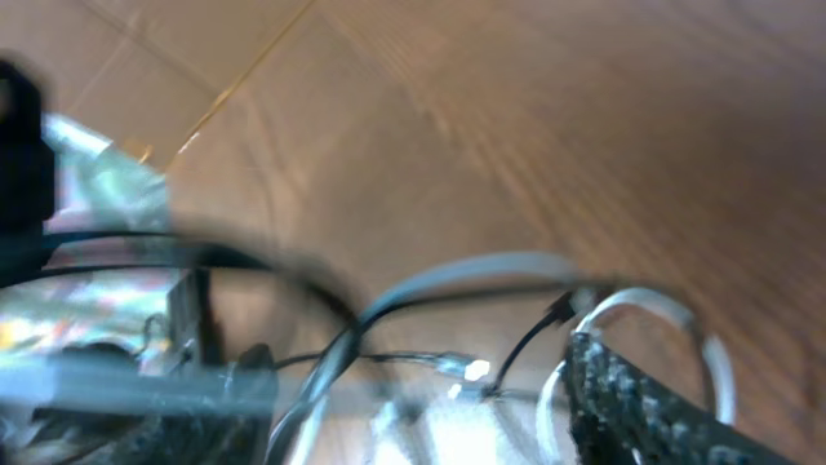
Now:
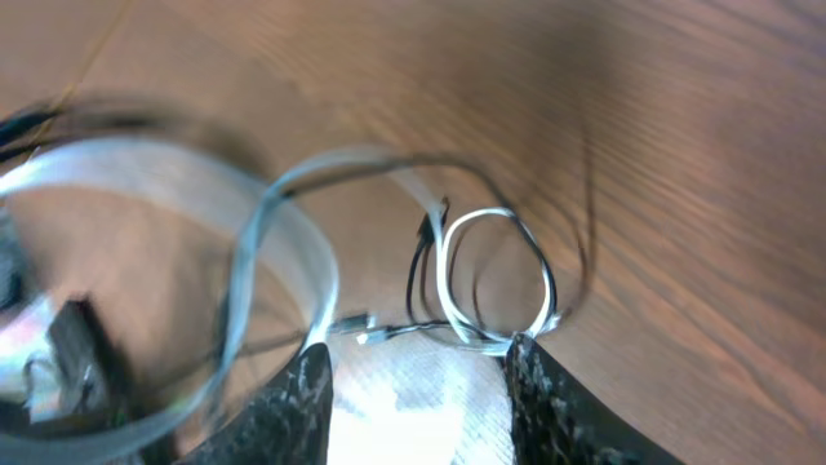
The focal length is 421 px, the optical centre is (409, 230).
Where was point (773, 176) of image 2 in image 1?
out of view
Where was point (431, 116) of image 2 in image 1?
[568, 178]
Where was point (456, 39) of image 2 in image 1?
[612, 101]
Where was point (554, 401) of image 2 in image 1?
on the gripper
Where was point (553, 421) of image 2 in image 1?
on the gripper
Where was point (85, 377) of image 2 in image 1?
[186, 345]
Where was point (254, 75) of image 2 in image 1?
[394, 101]
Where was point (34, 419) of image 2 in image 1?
[141, 372]
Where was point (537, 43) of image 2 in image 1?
[712, 121]
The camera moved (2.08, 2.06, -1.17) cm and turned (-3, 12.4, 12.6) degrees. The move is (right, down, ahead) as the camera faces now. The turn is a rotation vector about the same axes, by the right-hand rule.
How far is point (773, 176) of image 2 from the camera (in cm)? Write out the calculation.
Same point in image 1: out of view, so can't triangulate
Depth by eye: about 25.9 cm
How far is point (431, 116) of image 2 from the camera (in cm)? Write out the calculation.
Same point in image 1: (568, 178)
Lens distortion: small
Corrected for the turn = (568, 178) rotated by (3, -12.4, -12.6) degrees = (455, 136)
Parallax in x = 455 - 431 = 24 px
Pixels from centre = 455 - 409 = 46 px
Depth = (focal length * move right - pixels from centre * move ahead) / parallax = (421 * 2.08 - 46 * (-1.17)) / 24 = (875.68 - (-53.82)) / 24 = 929.5 / 24 = 38.7 cm
